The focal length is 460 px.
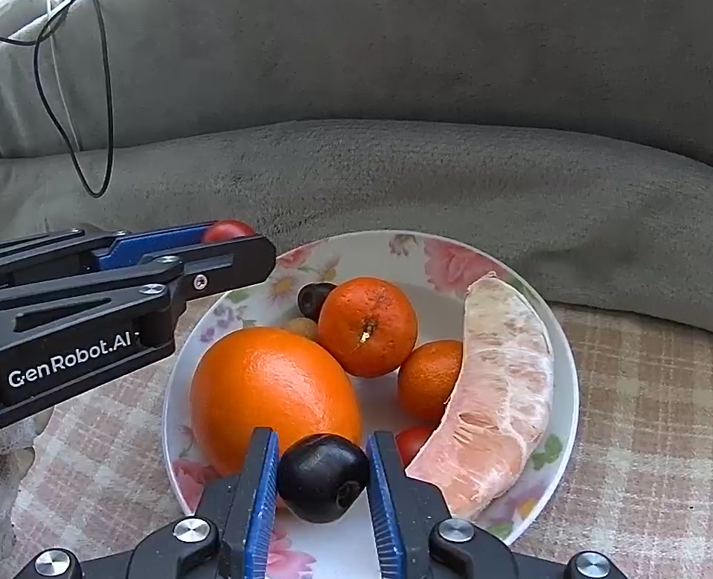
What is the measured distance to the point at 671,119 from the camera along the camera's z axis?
0.185 metres

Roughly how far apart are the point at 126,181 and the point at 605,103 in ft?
1.009

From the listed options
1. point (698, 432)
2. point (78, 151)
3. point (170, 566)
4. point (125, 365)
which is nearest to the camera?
point (170, 566)

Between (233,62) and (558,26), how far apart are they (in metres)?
0.186

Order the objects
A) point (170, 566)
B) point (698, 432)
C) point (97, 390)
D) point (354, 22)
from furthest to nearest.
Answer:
point (97, 390) → point (354, 22) → point (698, 432) → point (170, 566)

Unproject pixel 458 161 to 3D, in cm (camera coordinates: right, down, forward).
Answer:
(5.3, -6.7, 22.9)

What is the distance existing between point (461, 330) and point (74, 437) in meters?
0.227

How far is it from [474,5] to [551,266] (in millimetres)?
138

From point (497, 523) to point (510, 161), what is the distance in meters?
0.168

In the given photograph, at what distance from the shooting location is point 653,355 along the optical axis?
8.00 inches

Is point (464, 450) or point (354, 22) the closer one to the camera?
point (464, 450)

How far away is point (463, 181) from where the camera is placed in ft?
0.768

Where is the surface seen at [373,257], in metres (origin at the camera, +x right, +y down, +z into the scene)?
(0.009, -0.017, 0.241)

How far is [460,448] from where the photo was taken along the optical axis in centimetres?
14.4

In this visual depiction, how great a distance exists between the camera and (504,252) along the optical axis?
0.230 m

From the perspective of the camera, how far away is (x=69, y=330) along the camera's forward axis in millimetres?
88

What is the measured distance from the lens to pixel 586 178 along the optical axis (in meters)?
0.205

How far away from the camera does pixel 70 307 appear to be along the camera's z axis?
0.327 ft

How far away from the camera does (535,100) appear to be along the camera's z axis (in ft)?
0.699

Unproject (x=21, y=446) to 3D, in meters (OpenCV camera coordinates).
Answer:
(-0.116, 0.053, 0.121)

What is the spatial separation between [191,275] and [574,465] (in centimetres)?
17.4

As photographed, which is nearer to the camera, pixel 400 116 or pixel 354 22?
pixel 354 22

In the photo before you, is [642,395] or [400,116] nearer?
[642,395]
